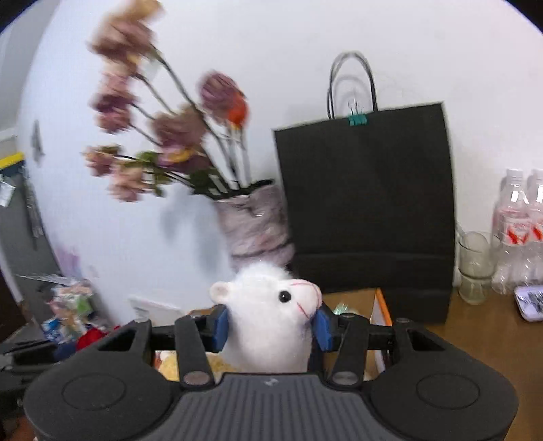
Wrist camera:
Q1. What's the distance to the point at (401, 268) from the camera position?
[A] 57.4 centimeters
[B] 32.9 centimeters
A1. [B]

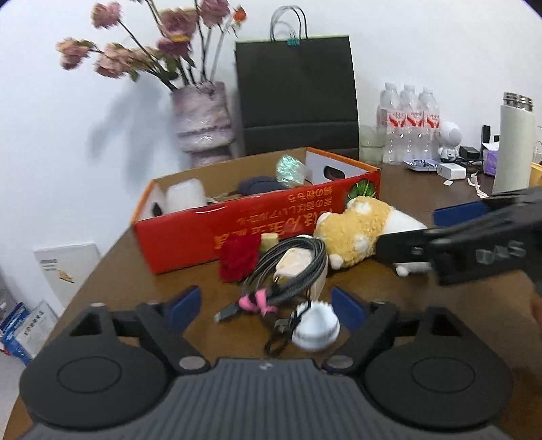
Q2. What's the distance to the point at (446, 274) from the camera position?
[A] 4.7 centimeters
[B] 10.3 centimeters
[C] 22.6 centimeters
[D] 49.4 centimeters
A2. [B]

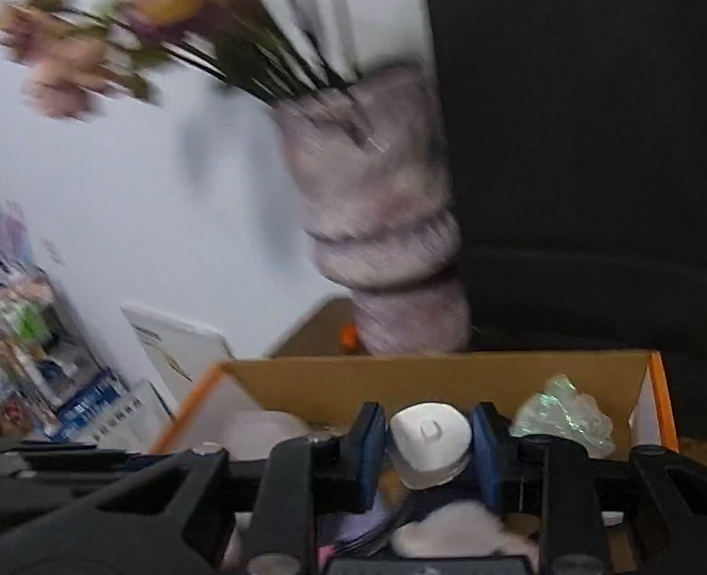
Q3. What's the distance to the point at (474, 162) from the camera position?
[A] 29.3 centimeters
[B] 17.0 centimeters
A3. [A]

